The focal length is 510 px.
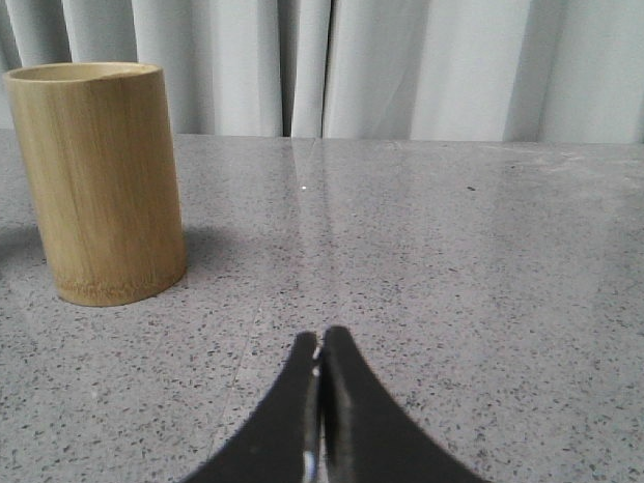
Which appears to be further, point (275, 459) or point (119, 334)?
point (119, 334)

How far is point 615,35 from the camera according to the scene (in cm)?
61.1

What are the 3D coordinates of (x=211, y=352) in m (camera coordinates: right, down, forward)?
(-0.056, 0.057, 0.262)

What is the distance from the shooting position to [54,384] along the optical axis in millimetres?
240

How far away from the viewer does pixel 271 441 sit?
0.237ft

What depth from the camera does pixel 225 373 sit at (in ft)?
0.811

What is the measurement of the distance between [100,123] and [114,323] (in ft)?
0.353

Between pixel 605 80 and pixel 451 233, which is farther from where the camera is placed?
pixel 605 80

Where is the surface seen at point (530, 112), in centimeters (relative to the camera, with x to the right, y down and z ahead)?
(27.0, -16.8, 66.4)

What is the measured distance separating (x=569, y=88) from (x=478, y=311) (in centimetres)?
48.2

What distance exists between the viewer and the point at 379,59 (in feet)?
2.101

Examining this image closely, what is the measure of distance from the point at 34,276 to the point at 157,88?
15.2 centimetres

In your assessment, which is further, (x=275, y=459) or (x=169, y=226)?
(x=169, y=226)

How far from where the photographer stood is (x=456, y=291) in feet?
1.044

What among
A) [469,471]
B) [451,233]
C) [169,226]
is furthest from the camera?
[451,233]

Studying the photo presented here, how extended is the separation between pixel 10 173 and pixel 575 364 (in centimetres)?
53.1

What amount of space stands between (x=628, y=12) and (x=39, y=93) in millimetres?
638

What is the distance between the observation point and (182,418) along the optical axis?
0.222m

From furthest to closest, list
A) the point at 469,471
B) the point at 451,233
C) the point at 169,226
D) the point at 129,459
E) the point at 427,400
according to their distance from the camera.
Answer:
the point at 451,233 → the point at 169,226 → the point at 427,400 → the point at 129,459 → the point at 469,471

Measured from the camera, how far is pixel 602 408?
0.230 meters

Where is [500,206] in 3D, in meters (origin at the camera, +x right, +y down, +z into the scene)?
(0.157, -0.031, 0.451)

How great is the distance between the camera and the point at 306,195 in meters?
0.475

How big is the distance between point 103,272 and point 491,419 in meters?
0.213
